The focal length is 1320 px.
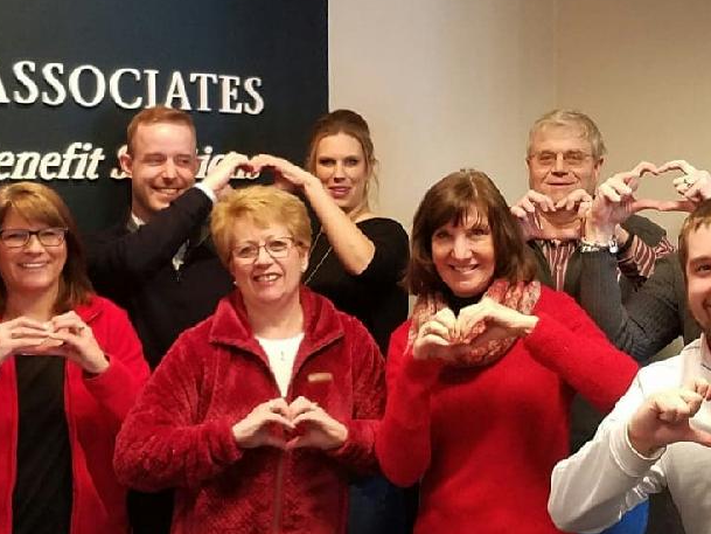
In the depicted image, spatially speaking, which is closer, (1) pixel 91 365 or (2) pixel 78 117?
(1) pixel 91 365

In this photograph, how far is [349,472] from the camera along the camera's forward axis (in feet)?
8.87

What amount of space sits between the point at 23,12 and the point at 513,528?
5.97 ft

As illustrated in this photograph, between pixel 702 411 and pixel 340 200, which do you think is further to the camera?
pixel 340 200

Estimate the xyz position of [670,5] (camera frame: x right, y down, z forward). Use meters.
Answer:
(0.95, -0.78, 3.93)

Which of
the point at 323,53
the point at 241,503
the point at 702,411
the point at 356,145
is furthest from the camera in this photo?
the point at 323,53

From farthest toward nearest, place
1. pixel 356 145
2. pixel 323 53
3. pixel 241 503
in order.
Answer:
pixel 323 53
pixel 356 145
pixel 241 503

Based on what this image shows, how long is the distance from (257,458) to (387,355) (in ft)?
1.26

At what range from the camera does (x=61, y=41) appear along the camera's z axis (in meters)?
3.42

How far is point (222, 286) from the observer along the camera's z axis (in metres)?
3.19

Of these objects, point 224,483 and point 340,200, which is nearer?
point 224,483

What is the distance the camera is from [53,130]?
11.2 feet

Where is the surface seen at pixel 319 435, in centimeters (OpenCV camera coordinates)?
(-7, 33, 257)

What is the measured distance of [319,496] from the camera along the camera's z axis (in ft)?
8.79

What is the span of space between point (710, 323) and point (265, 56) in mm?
2023

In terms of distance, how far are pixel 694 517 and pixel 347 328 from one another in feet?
2.75

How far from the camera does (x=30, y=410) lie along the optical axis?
9.54 feet

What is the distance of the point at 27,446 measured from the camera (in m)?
2.91

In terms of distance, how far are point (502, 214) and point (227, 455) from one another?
720 millimetres

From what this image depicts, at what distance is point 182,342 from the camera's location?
9.08 feet

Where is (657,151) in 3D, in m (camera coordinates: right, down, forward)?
(0.91, -0.35, 3.96)

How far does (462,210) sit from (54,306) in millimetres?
968

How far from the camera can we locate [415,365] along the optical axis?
248 centimetres
